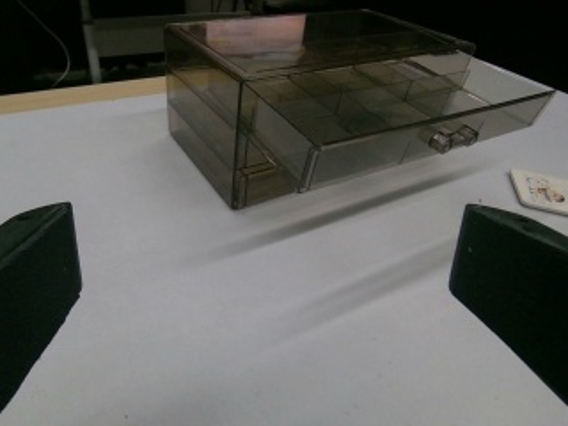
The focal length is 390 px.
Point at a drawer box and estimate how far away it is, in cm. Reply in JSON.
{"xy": [343, 98], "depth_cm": 30.0}
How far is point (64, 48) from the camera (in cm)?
170.8
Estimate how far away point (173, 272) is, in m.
0.25
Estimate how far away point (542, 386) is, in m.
0.21
